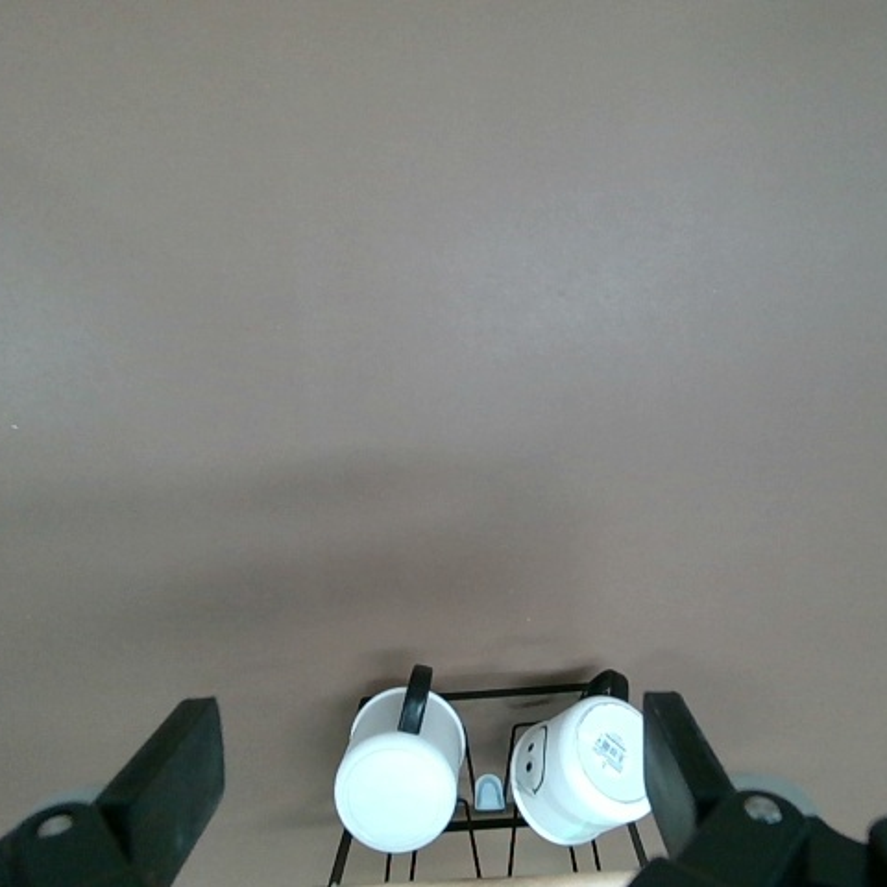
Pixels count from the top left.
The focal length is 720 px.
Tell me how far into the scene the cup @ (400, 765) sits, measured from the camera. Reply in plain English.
Seen from the camera, the cup @ (400, 765) lies at a depth of 51 centimetres.

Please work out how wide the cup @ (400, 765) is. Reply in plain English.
The cup @ (400, 765) measures 8 centimetres across.

